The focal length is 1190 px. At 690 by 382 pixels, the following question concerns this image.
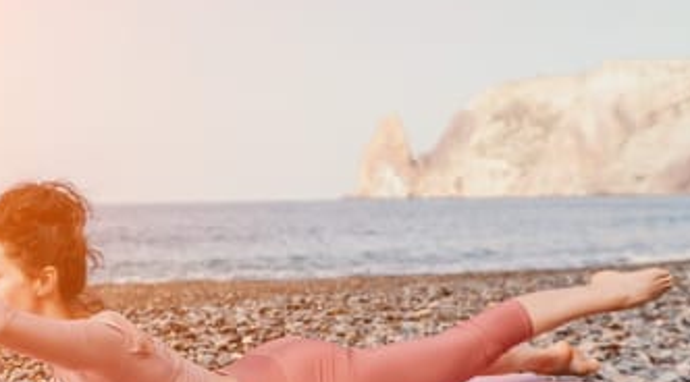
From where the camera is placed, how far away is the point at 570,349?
690 cm

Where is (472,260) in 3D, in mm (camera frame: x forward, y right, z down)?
(28965, 3081, 1692)

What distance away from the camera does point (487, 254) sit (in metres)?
31.3

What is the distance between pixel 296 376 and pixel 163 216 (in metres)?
63.5

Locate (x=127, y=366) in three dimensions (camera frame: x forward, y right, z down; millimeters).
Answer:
(4506, -836, 676)

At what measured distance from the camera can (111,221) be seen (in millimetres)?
62081

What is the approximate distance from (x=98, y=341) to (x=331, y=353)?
126 centimetres

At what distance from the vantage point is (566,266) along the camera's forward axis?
82.7 feet

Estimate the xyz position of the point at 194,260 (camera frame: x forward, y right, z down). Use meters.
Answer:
(29.25, -3.74, 1.73)

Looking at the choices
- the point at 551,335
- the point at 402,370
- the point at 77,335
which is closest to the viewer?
the point at 77,335

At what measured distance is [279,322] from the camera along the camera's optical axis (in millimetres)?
10787

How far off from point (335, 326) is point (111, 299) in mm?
7586

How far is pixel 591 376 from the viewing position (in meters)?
7.30

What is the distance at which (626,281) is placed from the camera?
19.9 ft

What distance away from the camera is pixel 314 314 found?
11.6m

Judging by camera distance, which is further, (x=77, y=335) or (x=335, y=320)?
(x=335, y=320)

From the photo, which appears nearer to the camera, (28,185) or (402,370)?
(28,185)

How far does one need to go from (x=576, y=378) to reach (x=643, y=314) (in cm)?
466

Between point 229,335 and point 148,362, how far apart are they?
216 inches

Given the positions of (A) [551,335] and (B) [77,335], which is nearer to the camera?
(B) [77,335]

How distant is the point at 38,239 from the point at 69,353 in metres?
0.51

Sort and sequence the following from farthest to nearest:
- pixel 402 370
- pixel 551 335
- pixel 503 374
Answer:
1. pixel 551 335
2. pixel 503 374
3. pixel 402 370

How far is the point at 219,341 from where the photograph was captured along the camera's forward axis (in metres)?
9.65
